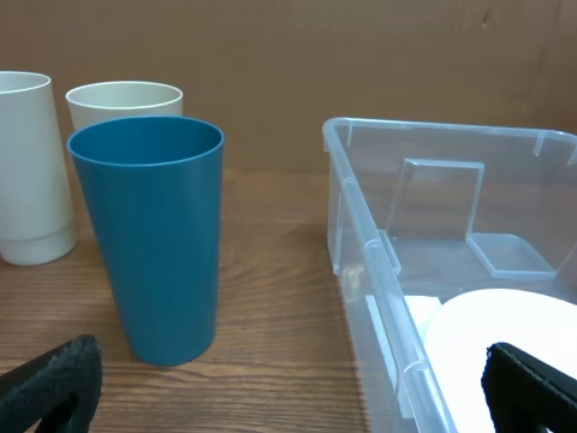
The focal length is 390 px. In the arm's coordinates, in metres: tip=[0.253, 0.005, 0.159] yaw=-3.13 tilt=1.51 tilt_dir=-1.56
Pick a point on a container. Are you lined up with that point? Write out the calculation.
Container: at (475, 208)
Where the gripper would land if lowered vertically: below the image
Error right in the image ≈ 0.222 m
Error up in the image ≈ 0.338 m
Image right, in the arm's axes = (cos(yaw), sin(yaw)) = (cos(-3.13), sin(-3.13)) = (-1.000, -0.012)
Image up, in the arm's axes = (-sin(yaw), cos(yaw)) = (0.012, -1.000)
Move = error right · image right + error up · image up = 0.222 · (-1.000, -0.012) + 0.338 · (0.012, -1.000) = (-0.218, -0.341) m
Goal = tip + move = (0.253, 0.005) + (-0.218, -0.341) = (0.035, -0.336) m
Distance to move = √((-0.218)² + (-0.341)²) = 0.405 m
Lined up (within 0.02 m)? 0.405 ≥ 0.02, so no
